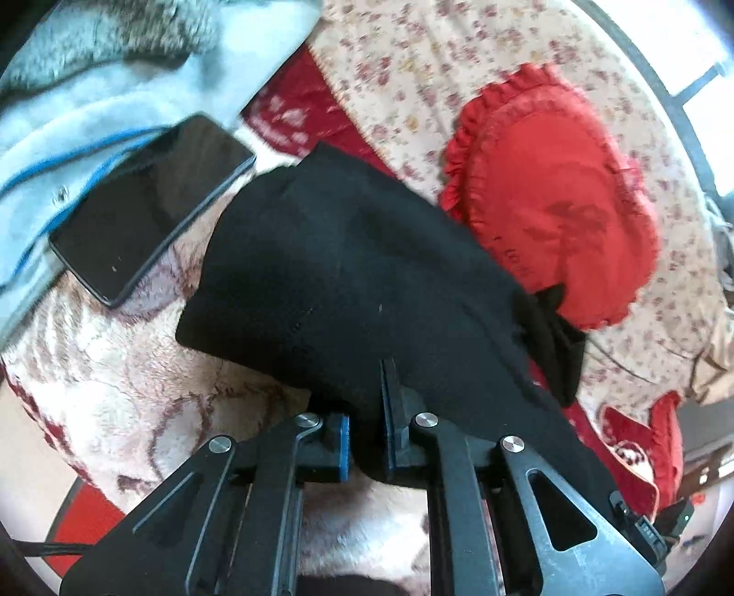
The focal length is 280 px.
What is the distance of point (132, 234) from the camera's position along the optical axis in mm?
122

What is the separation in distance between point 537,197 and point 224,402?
0.381m

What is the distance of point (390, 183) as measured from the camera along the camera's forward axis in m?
0.225

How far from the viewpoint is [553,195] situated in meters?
0.280

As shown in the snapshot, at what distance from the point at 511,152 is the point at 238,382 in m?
0.369

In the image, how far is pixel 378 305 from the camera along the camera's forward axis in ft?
0.548

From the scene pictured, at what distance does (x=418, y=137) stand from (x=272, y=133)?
252mm

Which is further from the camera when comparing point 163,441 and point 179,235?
point 179,235

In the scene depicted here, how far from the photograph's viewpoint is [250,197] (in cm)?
15.4

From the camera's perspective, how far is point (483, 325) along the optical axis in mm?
206

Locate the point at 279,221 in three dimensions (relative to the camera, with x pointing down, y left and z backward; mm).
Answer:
(-45, 48, -152)

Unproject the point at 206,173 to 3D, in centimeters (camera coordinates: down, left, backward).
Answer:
(-9.0, 11.1, -16.3)

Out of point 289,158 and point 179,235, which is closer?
point 179,235

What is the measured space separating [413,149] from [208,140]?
0.323m

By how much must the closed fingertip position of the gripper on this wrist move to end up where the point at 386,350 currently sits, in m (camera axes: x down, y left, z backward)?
(-0.007, -0.013, -0.024)

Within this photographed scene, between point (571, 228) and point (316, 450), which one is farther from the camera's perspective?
point (571, 228)

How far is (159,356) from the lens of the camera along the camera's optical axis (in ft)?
0.378

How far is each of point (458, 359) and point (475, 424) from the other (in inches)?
1.85

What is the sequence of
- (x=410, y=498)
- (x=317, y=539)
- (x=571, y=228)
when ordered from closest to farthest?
(x=317, y=539), (x=410, y=498), (x=571, y=228)

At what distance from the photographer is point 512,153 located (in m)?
0.282

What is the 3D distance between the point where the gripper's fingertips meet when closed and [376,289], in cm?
5.8

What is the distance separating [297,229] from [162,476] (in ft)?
0.523

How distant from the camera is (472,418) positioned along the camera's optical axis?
0.165 metres

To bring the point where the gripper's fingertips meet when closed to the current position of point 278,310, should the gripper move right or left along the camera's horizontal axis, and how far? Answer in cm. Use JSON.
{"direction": "left", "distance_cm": 4.0}

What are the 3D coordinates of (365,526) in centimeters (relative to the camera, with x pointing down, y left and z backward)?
(13.2, -0.1, -12.6)

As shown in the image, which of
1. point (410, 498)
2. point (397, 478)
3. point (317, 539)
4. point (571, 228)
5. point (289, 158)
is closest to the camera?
point (397, 478)

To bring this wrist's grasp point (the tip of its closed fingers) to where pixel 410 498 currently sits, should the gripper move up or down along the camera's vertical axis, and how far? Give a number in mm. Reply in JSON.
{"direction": "down", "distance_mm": 90}
